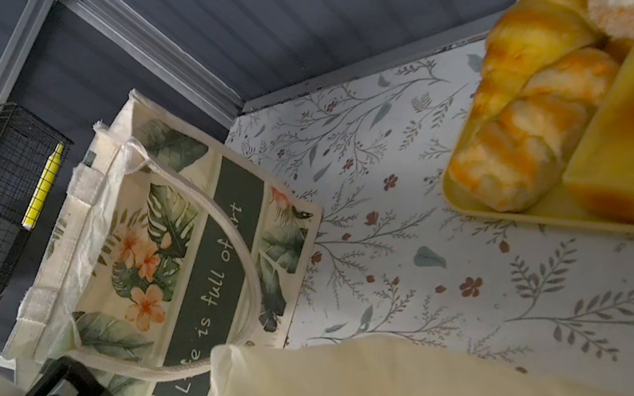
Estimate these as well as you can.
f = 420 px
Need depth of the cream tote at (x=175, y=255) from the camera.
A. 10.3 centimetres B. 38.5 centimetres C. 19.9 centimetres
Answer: B
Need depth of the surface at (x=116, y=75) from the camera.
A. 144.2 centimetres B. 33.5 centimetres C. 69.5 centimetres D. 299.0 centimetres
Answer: C
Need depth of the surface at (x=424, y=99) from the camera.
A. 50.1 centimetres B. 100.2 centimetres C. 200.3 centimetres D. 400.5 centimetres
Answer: A
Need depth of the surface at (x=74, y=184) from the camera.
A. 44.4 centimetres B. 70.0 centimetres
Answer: A
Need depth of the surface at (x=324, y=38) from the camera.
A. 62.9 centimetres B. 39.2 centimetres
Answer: A
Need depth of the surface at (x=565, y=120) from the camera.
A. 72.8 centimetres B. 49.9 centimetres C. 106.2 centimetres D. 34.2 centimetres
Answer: D
